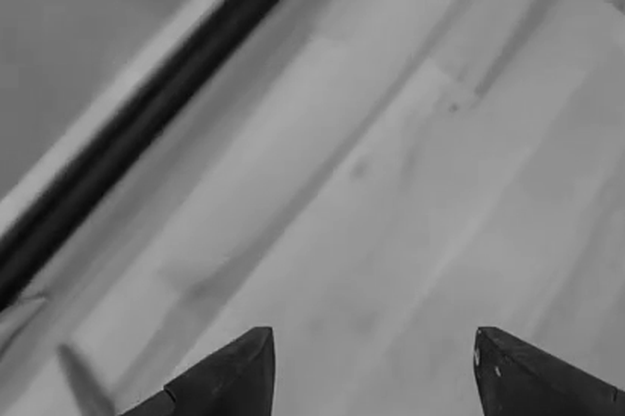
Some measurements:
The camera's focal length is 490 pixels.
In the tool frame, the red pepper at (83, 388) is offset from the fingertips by 14.8 cm left, 9.7 cm down and 13.1 cm forward.
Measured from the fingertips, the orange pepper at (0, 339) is 24.5 cm away.
